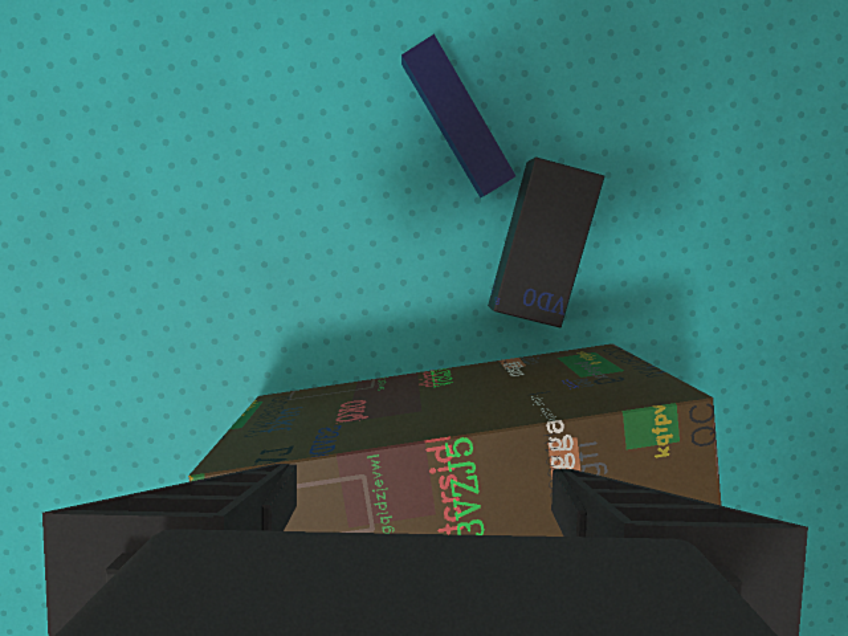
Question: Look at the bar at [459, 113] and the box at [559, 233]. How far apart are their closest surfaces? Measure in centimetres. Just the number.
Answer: 0.6

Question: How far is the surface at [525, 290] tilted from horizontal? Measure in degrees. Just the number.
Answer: 0

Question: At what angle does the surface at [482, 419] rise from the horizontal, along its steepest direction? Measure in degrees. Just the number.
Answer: 90

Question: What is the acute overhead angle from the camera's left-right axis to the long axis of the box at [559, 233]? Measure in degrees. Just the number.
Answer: 76

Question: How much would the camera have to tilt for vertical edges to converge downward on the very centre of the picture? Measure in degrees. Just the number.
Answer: 8

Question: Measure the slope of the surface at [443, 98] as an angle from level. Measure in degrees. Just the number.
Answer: 0

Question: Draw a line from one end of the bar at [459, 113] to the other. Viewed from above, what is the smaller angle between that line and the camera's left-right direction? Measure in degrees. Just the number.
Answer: 58

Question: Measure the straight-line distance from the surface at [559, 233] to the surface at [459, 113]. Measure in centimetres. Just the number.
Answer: 7.5

